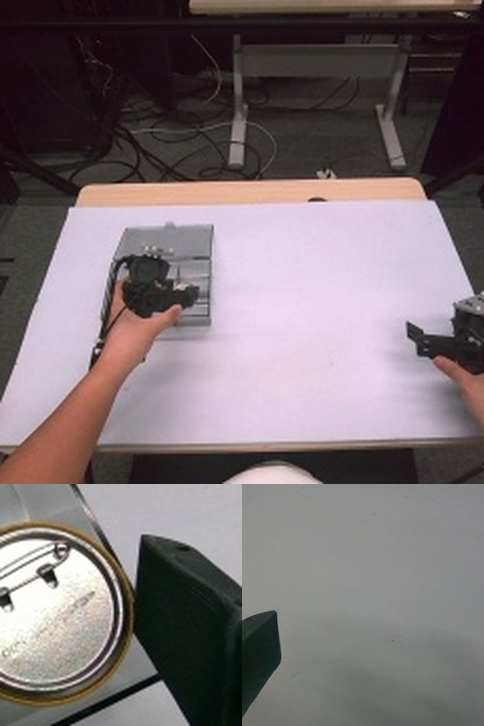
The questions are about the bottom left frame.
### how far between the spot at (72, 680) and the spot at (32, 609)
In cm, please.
~1.7 centimetres

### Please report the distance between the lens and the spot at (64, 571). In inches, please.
~3.9 inches

